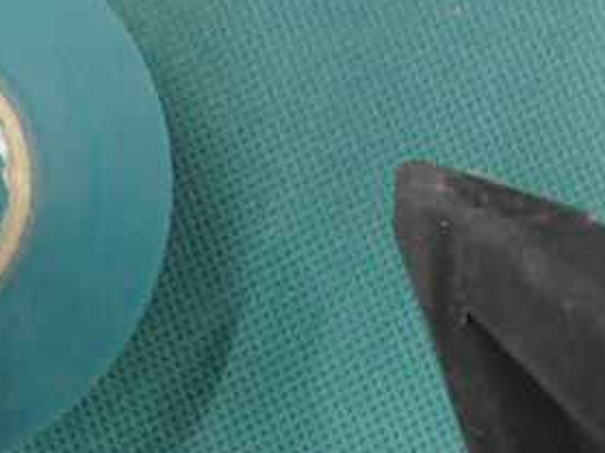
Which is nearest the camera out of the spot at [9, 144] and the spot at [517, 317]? spot at [517, 317]
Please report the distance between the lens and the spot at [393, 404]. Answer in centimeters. 19.4
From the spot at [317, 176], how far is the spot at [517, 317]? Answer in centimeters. 7.9
